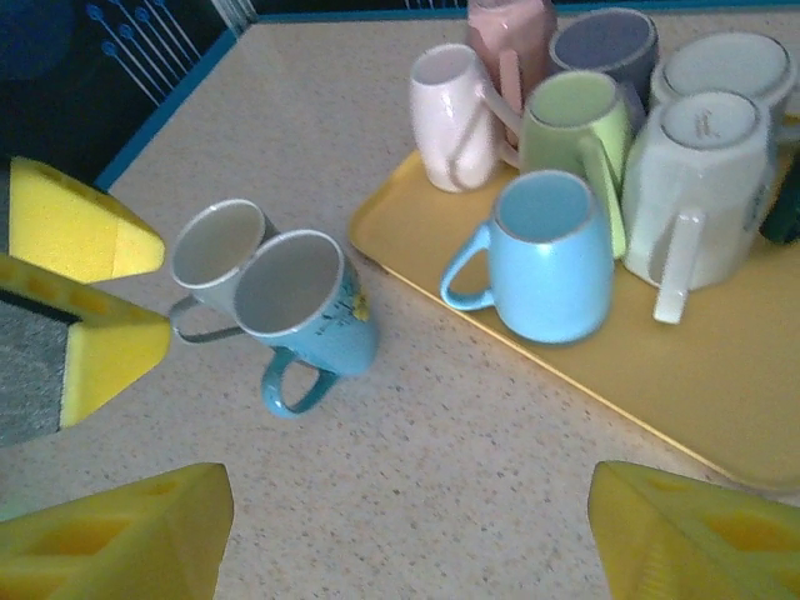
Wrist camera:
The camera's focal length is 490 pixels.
1. Is the breadth of the light blue mug located at (550, 263) smaller than 6 centimetres?
Options: Yes | No
No
2. Could you work out the distance between the pale pink mug located at (449, 120) and the grey-white mug located at (731, 61)?
Options: 9.1 centimetres | 19.0 centimetres | 27.5 centimetres | 13.2 centimetres
19.0 centimetres
3. The grey-white mug located at (731, 61) vs the cream mug located at (206, 245), which is nearer the lens?
Options: the grey-white mug | the cream mug
the grey-white mug
4. What's the depth to the dark violet mug located at (606, 45)?
Options: 23.6 centimetres | 35.5 centimetres
35.5 centimetres
5. Quick one: depth of the light green mug located at (575, 125)?
Options: 15.6 centimetres | 8.0 centimetres | 30.3 centimetres
30.3 centimetres
6. Let me check the distance from the white mug located at (695, 170) to the light green mug located at (575, 125).
Options: 4.1 centimetres | 7.6 centimetres | 14.1 centimetres
7.6 centimetres
